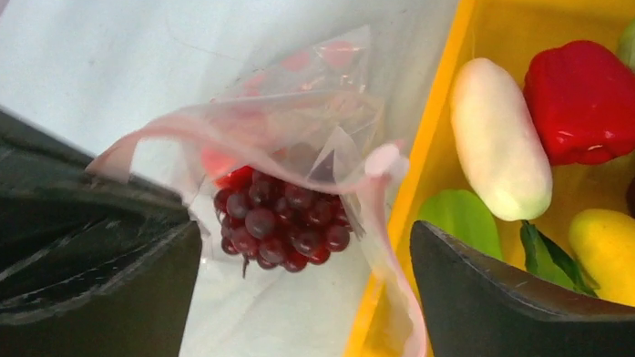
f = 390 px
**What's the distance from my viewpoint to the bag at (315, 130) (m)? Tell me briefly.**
The depth of the bag at (315, 130) is 0.371 meters.

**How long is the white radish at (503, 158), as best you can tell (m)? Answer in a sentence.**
Judging from the image, the white radish at (503, 158) is about 0.126 meters long.

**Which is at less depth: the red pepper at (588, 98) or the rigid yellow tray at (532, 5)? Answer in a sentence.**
In the comparison between the red pepper at (588, 98) and the rigid yellow tray at (532, 5), the closer to the camera is the red pepper.

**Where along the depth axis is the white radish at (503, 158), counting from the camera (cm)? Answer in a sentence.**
The white radish at (503, 158) is at a depth of 28.2 centimeters.

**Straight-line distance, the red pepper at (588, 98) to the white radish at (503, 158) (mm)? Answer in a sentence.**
Measured in 3D, the distance from the red pepper at (588, 98) to the white radish at (503, 158) is 68 millimeters.

